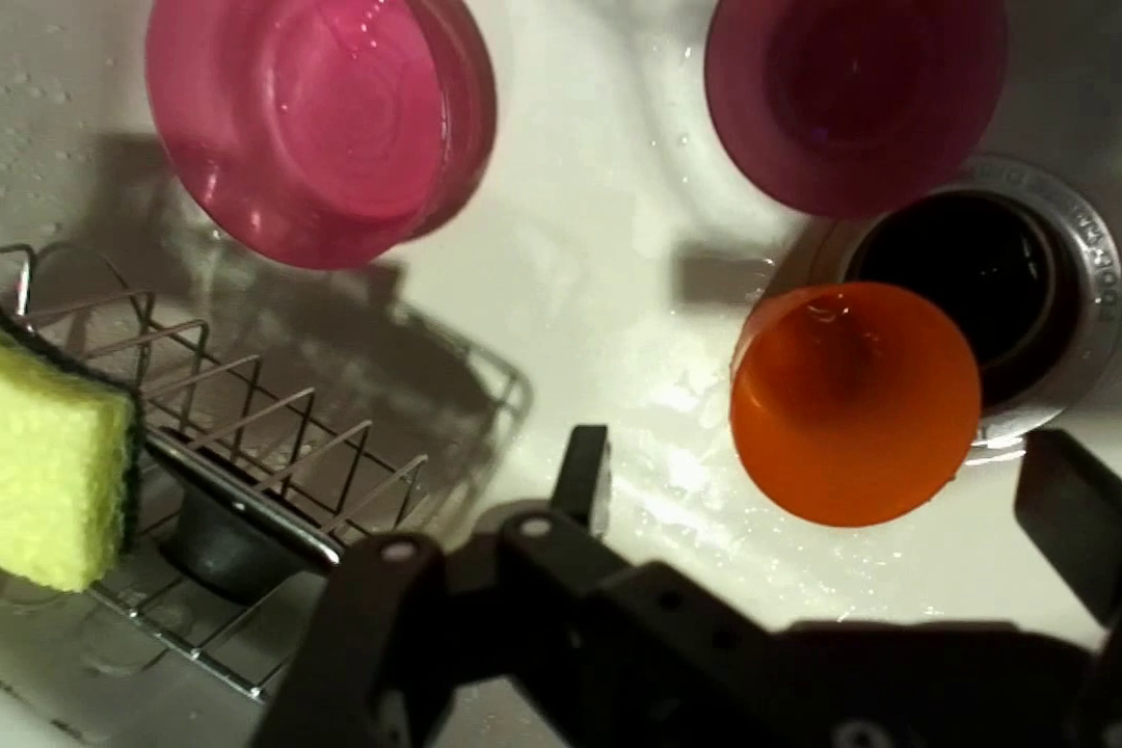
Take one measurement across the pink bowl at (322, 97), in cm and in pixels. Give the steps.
Actual span ≈ 12.5 cm
Edge pixels: (159, 134), (493, 134)
Span in the image = 493 − 159 = 334 px
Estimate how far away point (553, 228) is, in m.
0.320
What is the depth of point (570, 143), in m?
0.307
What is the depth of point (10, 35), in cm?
26.9
